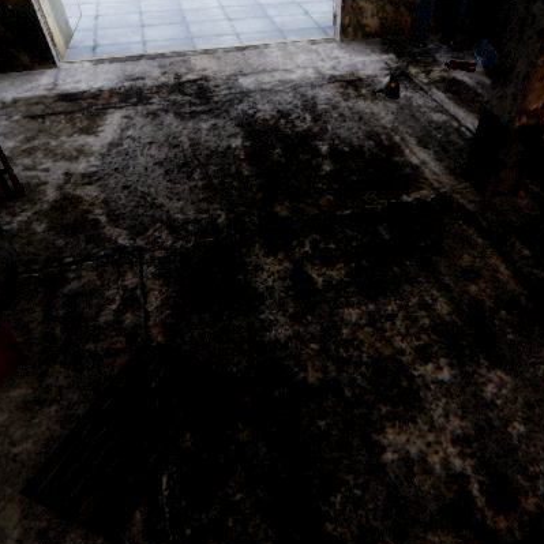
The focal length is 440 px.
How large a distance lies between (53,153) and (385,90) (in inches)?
205

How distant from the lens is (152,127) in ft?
22.6

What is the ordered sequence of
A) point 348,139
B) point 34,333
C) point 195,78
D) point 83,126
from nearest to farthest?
point 34,333, point 348,139, point 83,126, point 195,78

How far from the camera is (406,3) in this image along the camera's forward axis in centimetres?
885

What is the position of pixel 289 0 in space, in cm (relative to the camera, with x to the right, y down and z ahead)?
(54, -736, 1152)

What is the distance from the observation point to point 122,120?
278 inches

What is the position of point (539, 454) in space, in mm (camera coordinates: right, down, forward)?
(2096, 1418, 3234)

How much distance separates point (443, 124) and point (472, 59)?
2.98 metres

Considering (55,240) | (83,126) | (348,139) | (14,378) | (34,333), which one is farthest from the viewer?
(83,126)

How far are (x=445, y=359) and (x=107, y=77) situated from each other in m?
7.64

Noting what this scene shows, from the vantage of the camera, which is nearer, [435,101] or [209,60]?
[435,101]

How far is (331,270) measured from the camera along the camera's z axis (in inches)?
184

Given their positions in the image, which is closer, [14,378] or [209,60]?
[14,378]

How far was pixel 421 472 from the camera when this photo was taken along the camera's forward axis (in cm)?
323

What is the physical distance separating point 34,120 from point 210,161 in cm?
306

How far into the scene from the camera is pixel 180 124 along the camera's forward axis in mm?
6926

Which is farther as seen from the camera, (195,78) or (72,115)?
(195,78)

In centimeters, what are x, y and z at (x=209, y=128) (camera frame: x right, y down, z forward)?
(-92, -223, 681)

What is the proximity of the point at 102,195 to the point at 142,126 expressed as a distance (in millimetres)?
1750

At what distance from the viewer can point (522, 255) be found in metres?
4.65

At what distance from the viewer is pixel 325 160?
240 inches

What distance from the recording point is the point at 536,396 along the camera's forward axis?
355cm

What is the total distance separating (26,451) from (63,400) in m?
0.43
